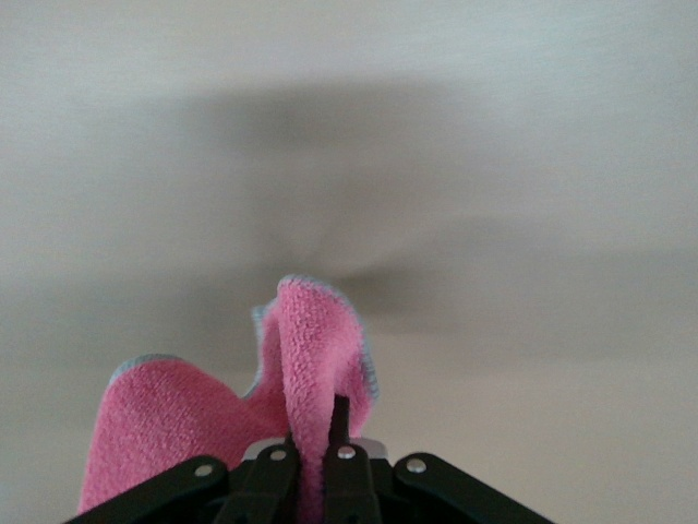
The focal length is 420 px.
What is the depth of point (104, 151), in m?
0.250
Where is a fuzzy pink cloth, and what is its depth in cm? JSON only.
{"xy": [166, 412], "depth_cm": 15.1}
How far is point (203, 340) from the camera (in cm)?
29.2
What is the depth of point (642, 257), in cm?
22.8
